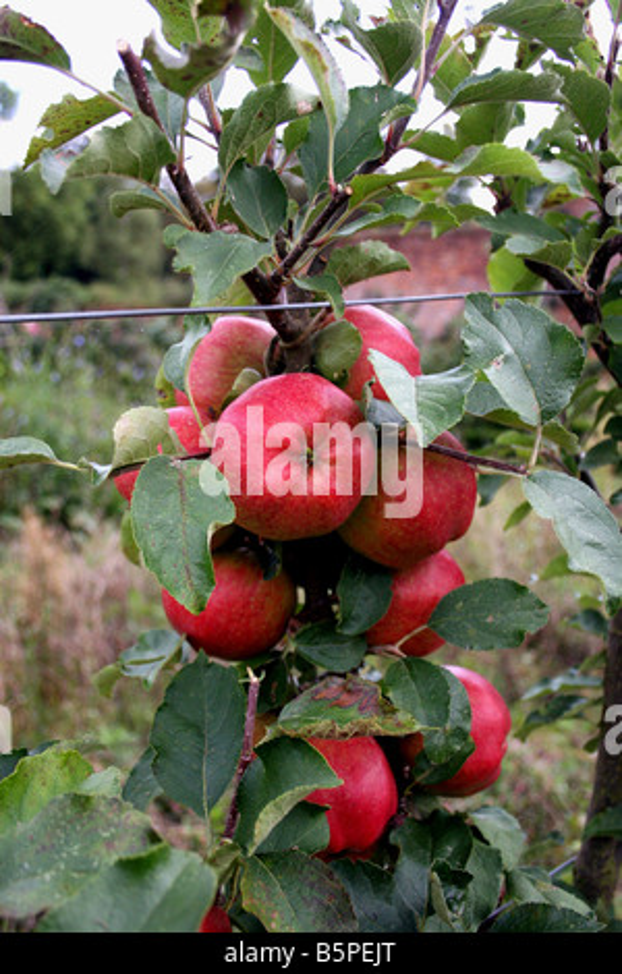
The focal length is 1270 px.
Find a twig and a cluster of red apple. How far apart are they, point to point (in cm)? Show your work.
Twig: at (173, 166), depth ≈ 55.7 cm
Cluster of red apple: at (332, 519), depth ≈ 59.6 cm
Gap in the image plane ≈ 17.0 cm
Depth gap = 59.6 - 55.7 = 3.9 cm
Straight-line distance = sqrt(gap in the image plane^2 + depth gap^2) = sqrt(17.0^2 + 3.9^2) = 17.4 cm
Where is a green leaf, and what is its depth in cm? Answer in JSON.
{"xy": [139, 896], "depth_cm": 43.0}
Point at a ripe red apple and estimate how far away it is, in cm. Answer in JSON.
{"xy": [293, 456], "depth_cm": 59.1}
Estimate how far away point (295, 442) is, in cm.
58.3
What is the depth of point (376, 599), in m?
0.636
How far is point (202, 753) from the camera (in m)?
0.543
